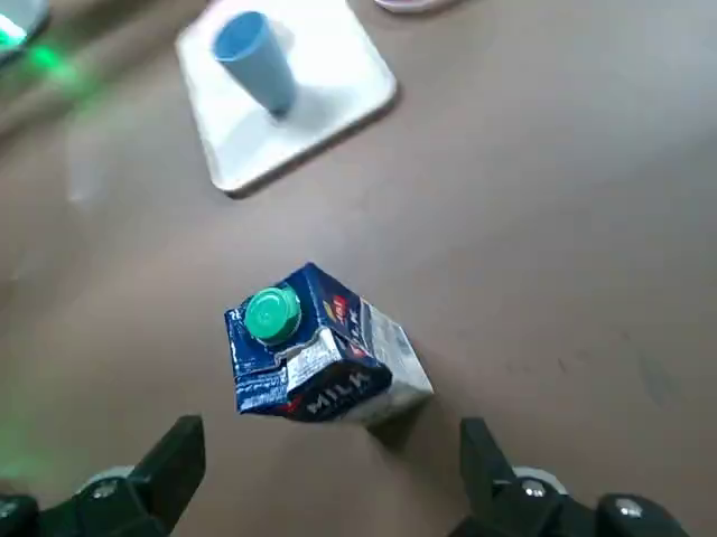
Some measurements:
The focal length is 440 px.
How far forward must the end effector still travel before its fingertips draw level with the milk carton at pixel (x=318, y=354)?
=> 74mm
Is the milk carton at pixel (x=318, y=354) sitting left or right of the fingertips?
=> Left
